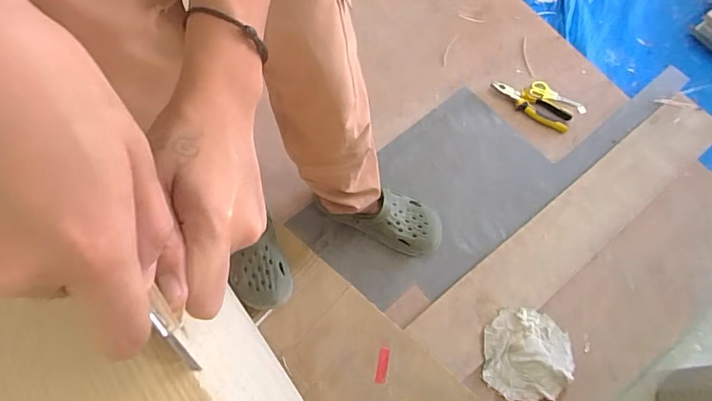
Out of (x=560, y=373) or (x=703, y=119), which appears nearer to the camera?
(x=560, y=373)

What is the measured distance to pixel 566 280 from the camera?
99.7cm

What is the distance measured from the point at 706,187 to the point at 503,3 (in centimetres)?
69.8

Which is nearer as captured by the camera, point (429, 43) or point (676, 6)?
point (429, 43)

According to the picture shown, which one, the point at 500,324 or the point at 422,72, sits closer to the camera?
the point at 500,324

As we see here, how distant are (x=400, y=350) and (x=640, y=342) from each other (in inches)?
18.89

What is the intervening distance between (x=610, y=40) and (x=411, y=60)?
25.16 inches

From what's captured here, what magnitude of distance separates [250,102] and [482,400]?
81.6cm

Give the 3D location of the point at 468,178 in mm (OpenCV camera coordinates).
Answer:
(260, -50, 1124)

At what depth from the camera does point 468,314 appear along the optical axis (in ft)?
3.169

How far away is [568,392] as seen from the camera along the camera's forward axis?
3.024 feet

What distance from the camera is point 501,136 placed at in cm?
116.8

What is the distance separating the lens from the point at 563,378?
92.4 cm

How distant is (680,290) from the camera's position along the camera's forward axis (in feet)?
3.226

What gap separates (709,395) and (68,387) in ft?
3.498

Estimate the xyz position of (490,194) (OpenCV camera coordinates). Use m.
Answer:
(0.306, -0.014, 1.101)

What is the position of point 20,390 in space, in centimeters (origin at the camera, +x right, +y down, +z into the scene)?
(-12.4, 7.1, 18.1)

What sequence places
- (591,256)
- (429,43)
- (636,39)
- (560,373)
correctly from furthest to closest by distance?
(636,39) > (429,43) > (591,256) > (560,373)

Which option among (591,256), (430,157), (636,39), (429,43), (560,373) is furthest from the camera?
(636,39)

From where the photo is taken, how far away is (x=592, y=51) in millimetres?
1387

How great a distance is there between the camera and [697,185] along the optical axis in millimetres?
1127

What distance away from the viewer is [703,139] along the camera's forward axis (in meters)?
1.188

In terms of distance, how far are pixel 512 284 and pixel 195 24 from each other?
880 mm
